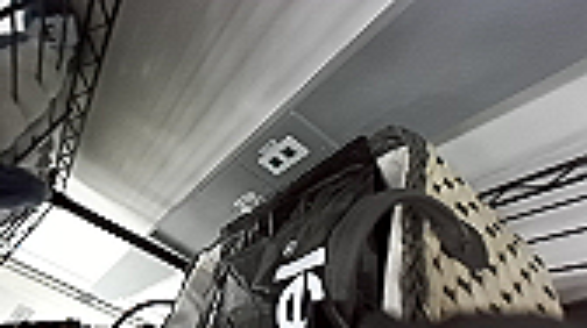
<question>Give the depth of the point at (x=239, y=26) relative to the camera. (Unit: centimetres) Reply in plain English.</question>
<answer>It's about 31.7cm away.</answer>
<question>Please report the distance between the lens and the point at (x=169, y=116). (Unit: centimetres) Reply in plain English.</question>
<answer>Close to 45.7cm.</answer>
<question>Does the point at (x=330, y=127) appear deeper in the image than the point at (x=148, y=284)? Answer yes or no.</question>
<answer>No.</answer>
